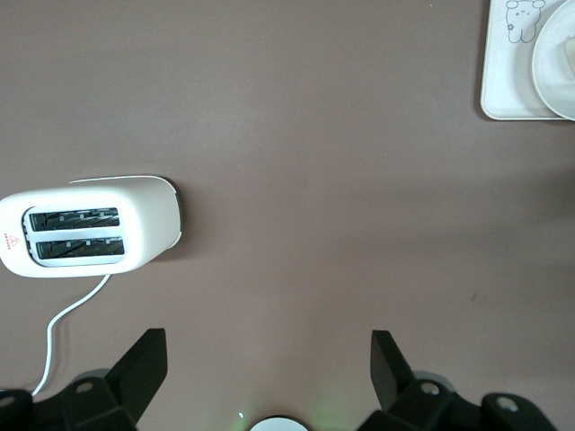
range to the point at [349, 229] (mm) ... 633
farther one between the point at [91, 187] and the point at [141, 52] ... point at [141, 52]
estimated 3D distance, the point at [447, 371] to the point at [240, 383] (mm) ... 413
